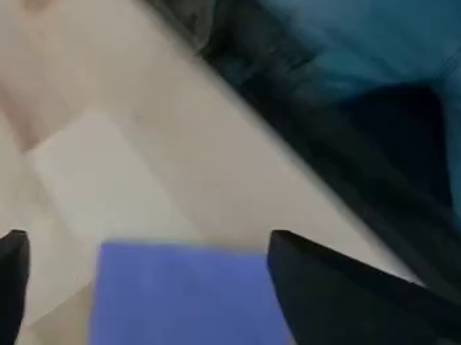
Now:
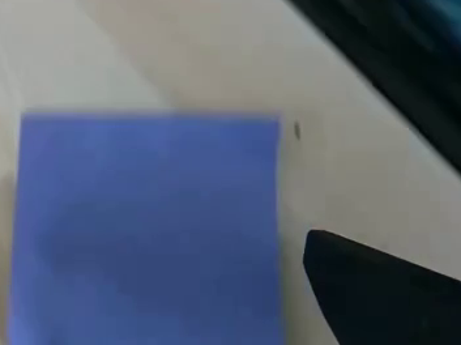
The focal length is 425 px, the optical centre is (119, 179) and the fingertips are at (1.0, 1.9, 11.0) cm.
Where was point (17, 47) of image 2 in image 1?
[97, 191]
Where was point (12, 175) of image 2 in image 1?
[91, 285]
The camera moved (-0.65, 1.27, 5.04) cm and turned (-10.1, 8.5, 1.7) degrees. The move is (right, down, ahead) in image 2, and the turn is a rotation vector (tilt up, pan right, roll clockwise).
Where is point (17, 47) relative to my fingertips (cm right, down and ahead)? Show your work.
In image 1: (97, 191)
Lens distortion: small
With the camera's turn undone = (97, 191) rotated by (10.1, -8.5, -1.7) degrees = (31, 117)
Disparity in y = 117 - 47 = 70 px
Pixels from centre = 117 - 179 = -62 px
Depth = (focal length * move down - pixels from centre * move ahead) / disparity = (425 * 1.27 - (-62) * 5.04) / 70 = (539.75 - (-312.48)) / 70 = 852.23 / 70 = 12.2 cm
Right of the camera = (x - centre x) * depth / focal length = (17 - 119) * 12.2 / 425 = -2.9 cm
Down from the camera = (y - centre y) * depth / focal length = (47 - 179) * 12.2 / 425 = -3.8 cm
Offset = (right, down, depth) - fingertips = (-2.9, -3.8, 12.2) - (1.0, 1.9, 11.0) = (-3.9, -5.7, 1.2) cm
Would closing now pinch that exact spot? no
